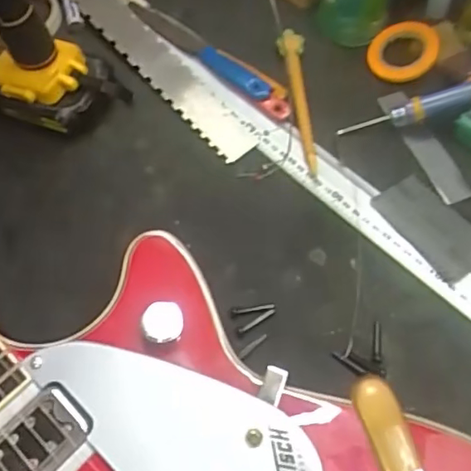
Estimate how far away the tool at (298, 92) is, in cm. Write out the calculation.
Opposite edges: (295, 32), (311, 177)
Physical size across the line of sight: about 12.6 cm
Apparent size = sqrt((311 - 295)^2 + (177 - 32)^2) = 146 px
Focal length: about 540 px
Distance from the camera = focal length * physical size / apparent size = 540 * 12.6 / 146 = 46.6 cm
